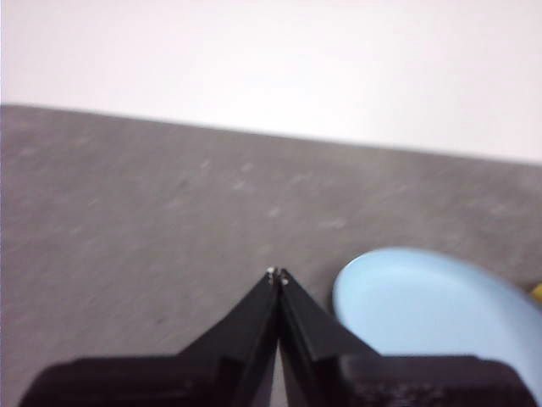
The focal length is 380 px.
Input: what depth is pixel x=257, y=98 at
Answer in cm.
Output: 75.7 centimeters
Input: Now find how far pixel x=351, y=33 is from the plate at x=428, y=309. Answer in cm.
Output: 55.0 centimeters
Input: the depth at the plate at x=428, y=309? Answer in cm.
Output: 35.8 centimeters
Input: What's the camera's distance to pixel x=280, y=55? Answer in cm.
Output: 72.3 centimeters
Input: Could you estimate how far pixel x=460, y=29 is from the camera? Answer in cm.
Output: 73.7 centimeters
Input: Where along the depth axis is pixel x=196, y=32, counting from the camera? Answer in cm.
Output: 68.6 centimeters
